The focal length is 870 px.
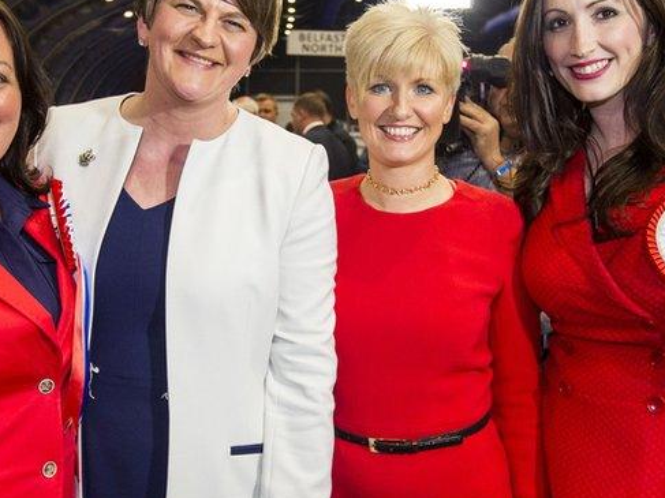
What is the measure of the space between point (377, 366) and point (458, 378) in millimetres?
152

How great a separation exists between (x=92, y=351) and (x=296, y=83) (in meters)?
31.1

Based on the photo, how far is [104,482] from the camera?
146 centimetres

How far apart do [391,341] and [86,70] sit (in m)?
26.4

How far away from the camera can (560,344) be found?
1.57 m

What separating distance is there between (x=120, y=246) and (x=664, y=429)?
950 mm

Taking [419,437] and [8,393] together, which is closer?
[8,393]

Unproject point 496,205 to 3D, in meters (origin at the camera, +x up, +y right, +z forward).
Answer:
(0.08, 0.32, 1.71)

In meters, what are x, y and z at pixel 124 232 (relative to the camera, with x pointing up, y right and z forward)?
(0.03, -0.36, 1.49)

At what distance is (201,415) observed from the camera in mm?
1420

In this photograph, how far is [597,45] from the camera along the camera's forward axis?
4.92 ft

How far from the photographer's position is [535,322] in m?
1.68

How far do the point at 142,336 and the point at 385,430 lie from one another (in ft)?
1.60

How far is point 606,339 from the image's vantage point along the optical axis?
1492 mm

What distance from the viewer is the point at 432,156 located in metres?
1.77

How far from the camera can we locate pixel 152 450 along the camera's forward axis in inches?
57.0

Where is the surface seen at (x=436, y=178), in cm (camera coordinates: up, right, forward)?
(14, 21, 179)

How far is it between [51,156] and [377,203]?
2.09ft

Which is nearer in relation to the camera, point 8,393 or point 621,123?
point 8,393

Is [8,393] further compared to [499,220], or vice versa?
[499,220]

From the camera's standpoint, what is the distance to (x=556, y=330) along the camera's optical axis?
5.21ft
